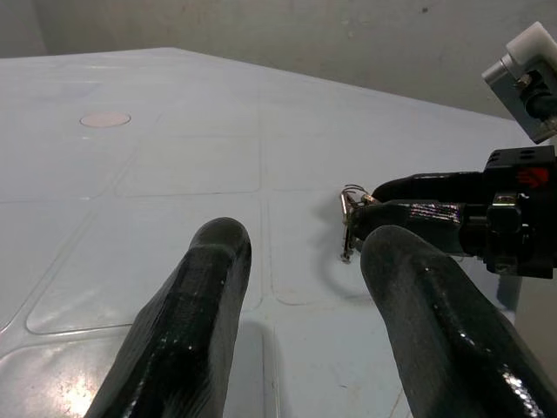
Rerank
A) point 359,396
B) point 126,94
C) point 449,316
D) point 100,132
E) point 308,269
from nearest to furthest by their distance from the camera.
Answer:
point 449,316 → point 359,396 → point 308,269 → point 100,132 → point 126,94

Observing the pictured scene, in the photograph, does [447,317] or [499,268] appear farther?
[499,268]

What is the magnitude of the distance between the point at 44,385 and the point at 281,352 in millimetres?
86

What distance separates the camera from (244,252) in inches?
3.73

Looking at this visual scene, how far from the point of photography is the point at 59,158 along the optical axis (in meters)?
0.277

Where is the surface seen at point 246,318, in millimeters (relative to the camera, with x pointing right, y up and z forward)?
(-15, -49, 153)

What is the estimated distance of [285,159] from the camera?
0.300 metres

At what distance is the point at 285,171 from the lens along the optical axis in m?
0.280

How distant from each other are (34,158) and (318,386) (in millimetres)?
273

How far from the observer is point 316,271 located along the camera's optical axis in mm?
181

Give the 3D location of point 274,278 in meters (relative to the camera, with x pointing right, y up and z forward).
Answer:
(-0.004, -0.035, 0.175)

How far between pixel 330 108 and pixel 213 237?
0.397m

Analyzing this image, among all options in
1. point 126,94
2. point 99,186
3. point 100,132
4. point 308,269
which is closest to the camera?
point 308,269

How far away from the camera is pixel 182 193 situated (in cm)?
24.2

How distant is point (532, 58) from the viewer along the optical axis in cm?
13.8

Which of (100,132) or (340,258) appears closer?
(340,258)

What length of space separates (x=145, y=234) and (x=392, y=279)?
156 mm

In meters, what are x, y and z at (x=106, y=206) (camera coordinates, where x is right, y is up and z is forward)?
(-0.111, 0.000, 0.221)

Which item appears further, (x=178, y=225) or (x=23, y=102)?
(x=23, y=102)

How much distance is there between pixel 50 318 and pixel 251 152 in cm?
20.0

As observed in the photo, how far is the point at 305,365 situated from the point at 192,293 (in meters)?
0.088

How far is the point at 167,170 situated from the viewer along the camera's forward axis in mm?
270

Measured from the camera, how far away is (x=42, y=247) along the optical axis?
7.27 inches
